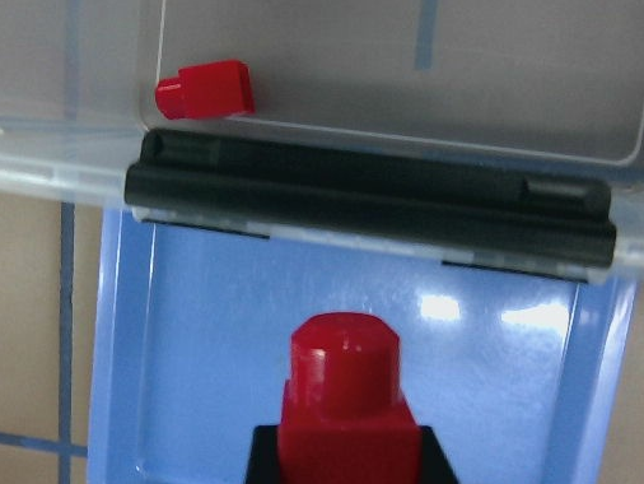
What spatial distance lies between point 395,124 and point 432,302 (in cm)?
11.9

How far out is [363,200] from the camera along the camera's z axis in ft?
0.710

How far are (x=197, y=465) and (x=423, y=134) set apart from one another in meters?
0.284

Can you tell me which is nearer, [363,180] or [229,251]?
[363,180]

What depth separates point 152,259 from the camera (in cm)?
41.0

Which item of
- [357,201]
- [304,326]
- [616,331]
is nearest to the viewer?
[304,326]

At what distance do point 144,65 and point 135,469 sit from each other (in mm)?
290

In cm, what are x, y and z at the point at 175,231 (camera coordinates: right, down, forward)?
(-10.2, -0.8, 40.7)

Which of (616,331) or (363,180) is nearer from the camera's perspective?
(363,180)

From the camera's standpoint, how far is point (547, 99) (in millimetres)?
364

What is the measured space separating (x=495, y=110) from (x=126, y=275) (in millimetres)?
263

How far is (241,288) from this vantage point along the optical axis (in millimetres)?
407

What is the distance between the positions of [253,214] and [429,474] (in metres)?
0.119

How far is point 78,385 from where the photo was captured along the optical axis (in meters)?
0.436

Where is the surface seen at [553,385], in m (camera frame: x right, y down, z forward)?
(0.152, 0.094, 0.392)

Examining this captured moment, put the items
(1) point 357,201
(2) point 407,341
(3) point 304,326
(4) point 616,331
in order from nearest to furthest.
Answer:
1. (3) point 304,326
2. (1) point 357,201
3. (4) point 616,331
4. (2) point 407,341

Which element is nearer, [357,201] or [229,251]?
[357,201]

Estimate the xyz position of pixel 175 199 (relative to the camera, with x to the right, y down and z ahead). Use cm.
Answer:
(-5.6, -1.6, 22.3)

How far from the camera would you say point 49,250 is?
0.423m

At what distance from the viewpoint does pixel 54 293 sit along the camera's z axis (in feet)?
1.404

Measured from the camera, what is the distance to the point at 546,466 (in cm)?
39.9

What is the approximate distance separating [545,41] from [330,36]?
0.131m

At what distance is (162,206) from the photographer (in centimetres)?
22.5
